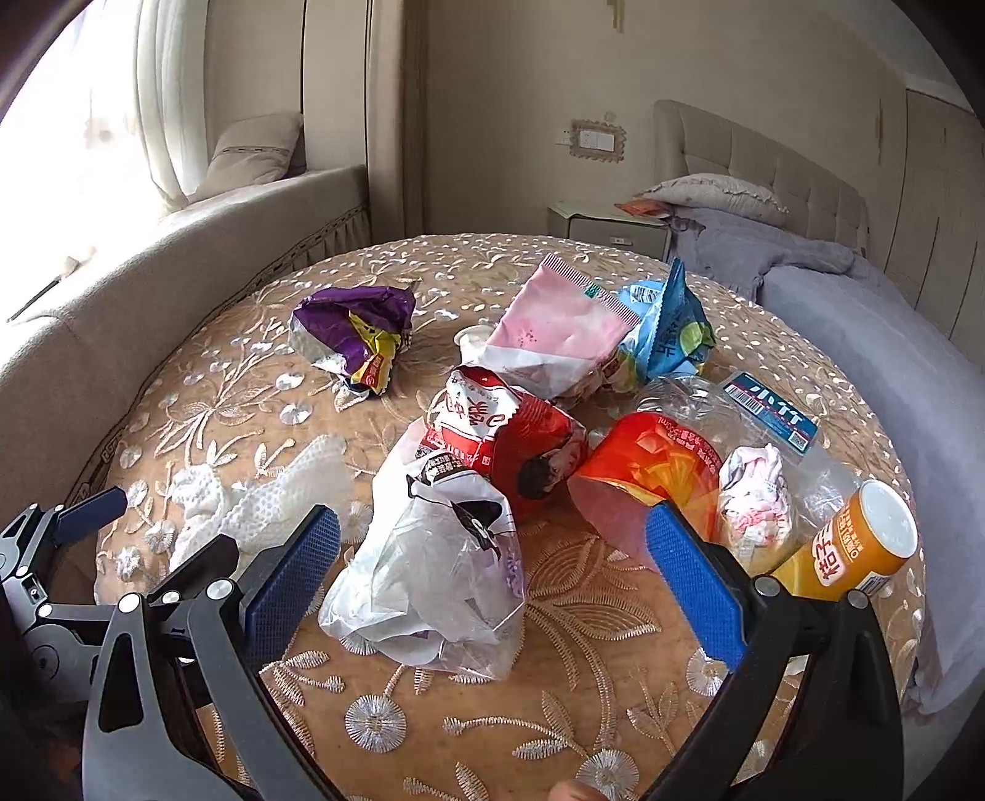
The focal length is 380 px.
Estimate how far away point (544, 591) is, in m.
0.149
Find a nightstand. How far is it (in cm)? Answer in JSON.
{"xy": [609, 222], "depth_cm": 134.6}
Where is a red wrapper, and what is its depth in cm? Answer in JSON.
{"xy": [505, 437], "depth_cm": 14.4}
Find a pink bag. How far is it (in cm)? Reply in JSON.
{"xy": [554, 333], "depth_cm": 16.6}
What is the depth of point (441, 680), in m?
0.117
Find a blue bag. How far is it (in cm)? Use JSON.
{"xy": [670, 326], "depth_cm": 23.6}
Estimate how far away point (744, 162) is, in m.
1.311
